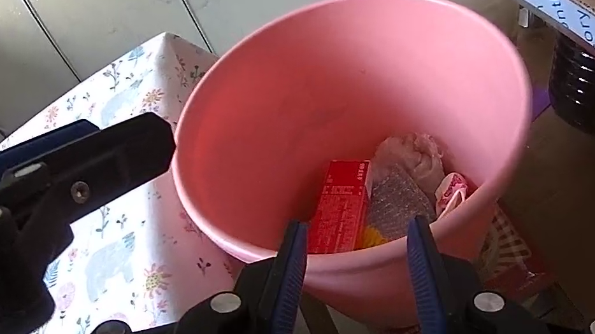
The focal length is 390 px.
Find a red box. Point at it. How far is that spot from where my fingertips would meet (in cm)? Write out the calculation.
Where the fingertips would meet: pixel (359, 236), depth ≈ 12.9 cm
Red box: pixel (341, 209), depth ≈ 34.7 cm
Ahead = object depth - fingertip depth = 34.7 - 12.9 = 21.8 cm
Right of the fingertips ≈ -1.4 cm
Down from the fingertips ≈ 3.6 cm
Straight-line distance = √(ahead² + right² + down²) = √(21.8² + (-1.4)² + 3.6²) = 22.1 cm
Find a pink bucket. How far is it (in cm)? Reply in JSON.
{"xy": [345, 74], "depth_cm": 34.9}
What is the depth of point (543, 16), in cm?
27.6
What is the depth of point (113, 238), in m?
0.213
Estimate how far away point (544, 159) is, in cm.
58.4
